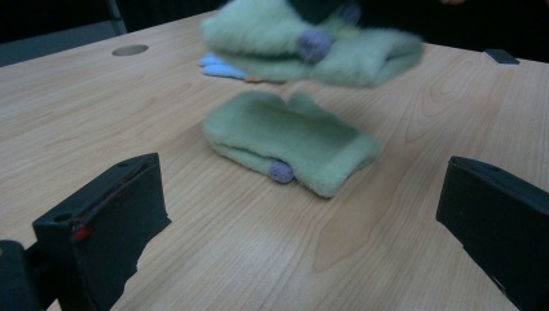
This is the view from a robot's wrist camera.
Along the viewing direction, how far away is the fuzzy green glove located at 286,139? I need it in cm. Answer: roughly 18.3 cm
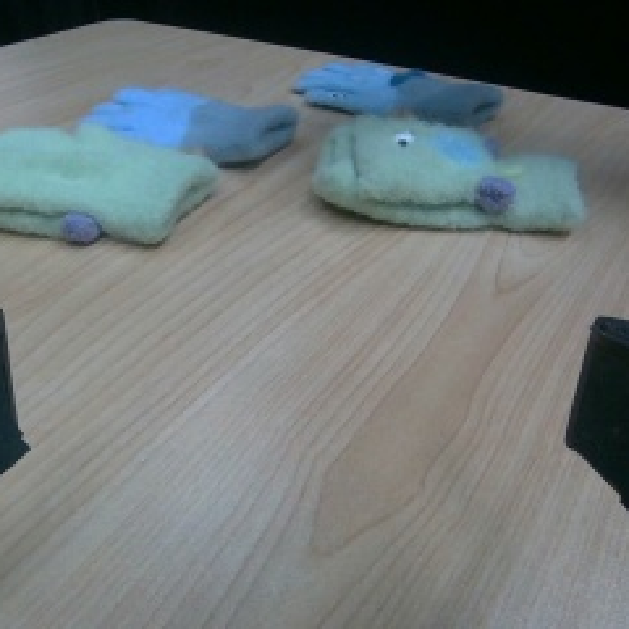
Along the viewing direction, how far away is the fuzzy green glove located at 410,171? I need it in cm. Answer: roughly 24.1 cm
